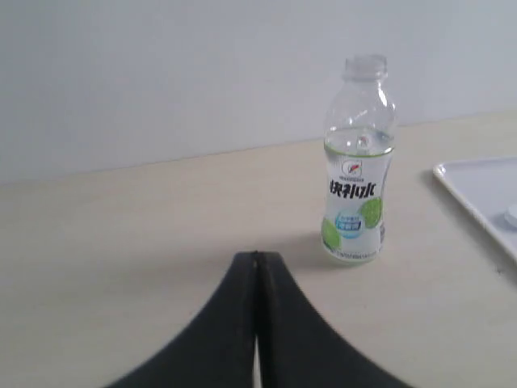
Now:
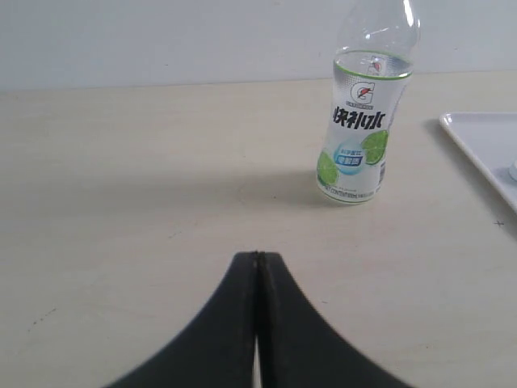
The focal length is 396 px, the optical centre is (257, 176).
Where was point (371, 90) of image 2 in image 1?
[359, 166]
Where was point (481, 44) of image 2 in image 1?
[466, 92]
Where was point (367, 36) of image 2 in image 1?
[350, 122]
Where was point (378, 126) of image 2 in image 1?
[371, 194]
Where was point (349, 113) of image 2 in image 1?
[343, 186]
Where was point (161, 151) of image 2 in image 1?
[177, 227]
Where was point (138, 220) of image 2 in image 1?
[162, 299]
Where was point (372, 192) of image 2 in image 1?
[375, 252]
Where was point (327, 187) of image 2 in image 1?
[333, 250]
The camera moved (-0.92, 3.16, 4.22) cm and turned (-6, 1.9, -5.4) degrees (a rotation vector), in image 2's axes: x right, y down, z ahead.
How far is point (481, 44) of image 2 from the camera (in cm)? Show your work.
Match in image 1: (466, 92)
Lens distortion: small
Corrected for the turn = (466, 92) rotated by (6, -1.9, 5.4) degrees = (463, 69)
Shift in y = 69 − 44 = 25 px
Pixels from centre = 69 − 176 = -107 px
Depth = (focal length × move down − pixels from centre × move ahead) / shift = (396 × 3.16 − (-107) × 4.22) / 25 = (1251.36 − (-451.54)) / 25 = 1702.9 / 25 = 68.1 cm
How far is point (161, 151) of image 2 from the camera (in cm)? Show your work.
Match in image 1: (177, 227)
Lens distortion: small
Corrected for the turn = (177, 227) rotated by (6, -1.9, 5.4) degrees = (161, 177)
Shift in y = 177 − 151 = 26 px
Pixels from centre = 177 − 176 = 1 px
Depth = (focal length × move down − pixels from centre × move ahead) / shift = (396 × 3.16 − 1 × 4.22) / 26 = (1251.36 − 4.22) / 26 = 1247.14 / 26 = 48.0 cm
